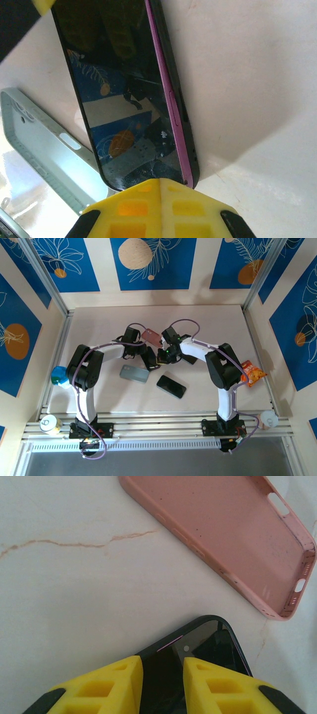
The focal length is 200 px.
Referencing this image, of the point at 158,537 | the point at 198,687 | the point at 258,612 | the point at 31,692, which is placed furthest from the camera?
the point at 258,612

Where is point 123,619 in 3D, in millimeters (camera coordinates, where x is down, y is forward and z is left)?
(13, 102, 19)

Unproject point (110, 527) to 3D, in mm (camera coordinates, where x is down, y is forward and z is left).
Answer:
(-35, 102, 25)

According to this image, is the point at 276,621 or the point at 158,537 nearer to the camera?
the point at 158,537

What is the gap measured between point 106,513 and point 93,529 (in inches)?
0.45

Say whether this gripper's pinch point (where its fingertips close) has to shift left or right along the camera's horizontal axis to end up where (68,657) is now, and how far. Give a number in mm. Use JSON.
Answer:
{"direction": "left", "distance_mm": 44}

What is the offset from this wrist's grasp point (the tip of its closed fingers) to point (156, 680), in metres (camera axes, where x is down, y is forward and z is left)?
(0.008, 0.004, 0.003)

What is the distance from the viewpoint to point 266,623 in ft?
0.460

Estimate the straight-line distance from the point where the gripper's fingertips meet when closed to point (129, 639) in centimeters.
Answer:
2.2

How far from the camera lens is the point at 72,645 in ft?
0.302

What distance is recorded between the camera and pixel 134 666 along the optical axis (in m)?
0.080

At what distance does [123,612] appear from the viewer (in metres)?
0.102

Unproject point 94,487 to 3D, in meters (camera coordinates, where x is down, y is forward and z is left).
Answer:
(-0.055, 0.100, 0.033)

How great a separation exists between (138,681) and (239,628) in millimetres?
78

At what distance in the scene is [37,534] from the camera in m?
0.089

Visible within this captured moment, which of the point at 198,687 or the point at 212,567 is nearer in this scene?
the point at 198,687

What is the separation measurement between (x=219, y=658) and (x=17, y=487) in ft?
0.432

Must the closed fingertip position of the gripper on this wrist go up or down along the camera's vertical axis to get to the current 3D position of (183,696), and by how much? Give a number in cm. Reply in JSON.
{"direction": "down", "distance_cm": 1.8}

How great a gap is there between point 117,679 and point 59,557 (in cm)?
6.2

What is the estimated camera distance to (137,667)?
85 mm

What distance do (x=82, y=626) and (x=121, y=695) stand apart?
0.046m

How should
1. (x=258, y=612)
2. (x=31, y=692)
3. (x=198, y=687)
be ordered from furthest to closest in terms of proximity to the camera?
(x=258, y=612) → (x=31, y=692) → (x=198, y=687)

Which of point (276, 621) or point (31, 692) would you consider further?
point (276, 621)

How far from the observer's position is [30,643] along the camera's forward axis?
0.086 m

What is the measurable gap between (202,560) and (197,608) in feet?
0.099

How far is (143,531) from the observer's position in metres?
0.108

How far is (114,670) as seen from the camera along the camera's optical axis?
0.250 feet
